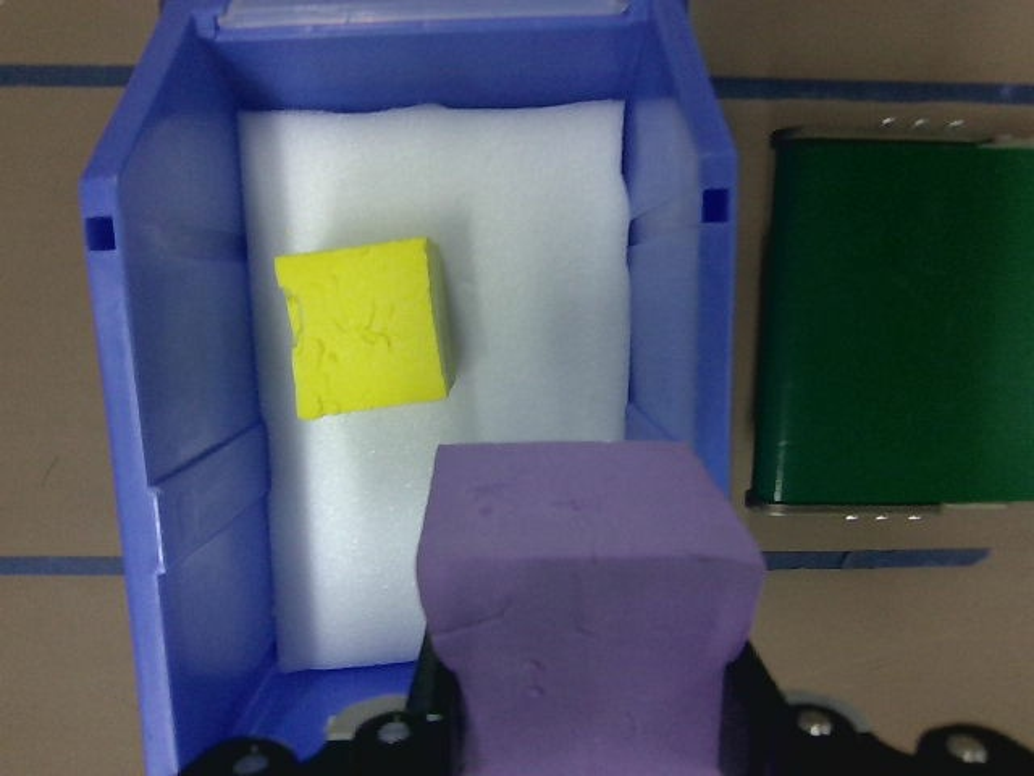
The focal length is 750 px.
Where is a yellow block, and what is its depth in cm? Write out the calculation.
Position in the image: (367, 325)
Edges: (354, 248), (378, 408)
Size in pixels = sqrt((378 - 354)^2 + (408 - 248)^2) = 162 px
Real size ≈ 6.2 cm
Distance from the camera = focal length * real size / size in pixels = 750 * 6.2 / 162 = 28.7 cm
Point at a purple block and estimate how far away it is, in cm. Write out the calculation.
Position in the image: (585, 613)
Edges: (424, 609), (755, 609)
Size in pixels = 755 - 424 = 331 px
Real size ≈ 5.7 cm
Distance from the camera = focal length * real size / size in pixels = 750 * 5.7 / 331 = 12.9 cm
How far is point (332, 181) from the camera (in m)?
0.334
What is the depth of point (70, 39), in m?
0.346
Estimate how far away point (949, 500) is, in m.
0.327
